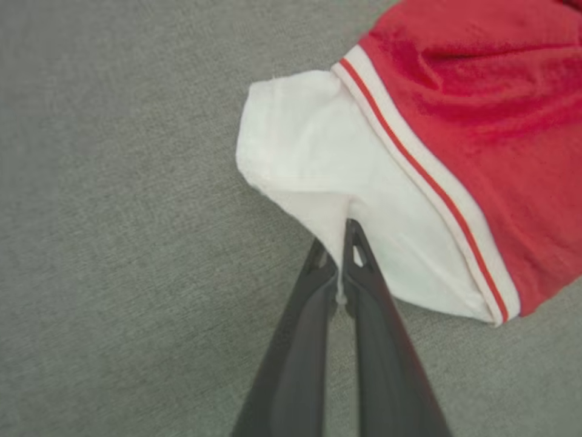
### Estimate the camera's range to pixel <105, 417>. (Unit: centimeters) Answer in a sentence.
It's about 14.2 centimeters away.

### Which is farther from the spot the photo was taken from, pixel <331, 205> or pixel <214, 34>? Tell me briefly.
pixel <214, 34>

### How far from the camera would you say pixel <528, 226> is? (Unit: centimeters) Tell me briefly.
Somewhere near 13.6 centimeters.

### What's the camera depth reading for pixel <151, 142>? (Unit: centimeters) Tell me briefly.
Maybe 15.3 centimeters.

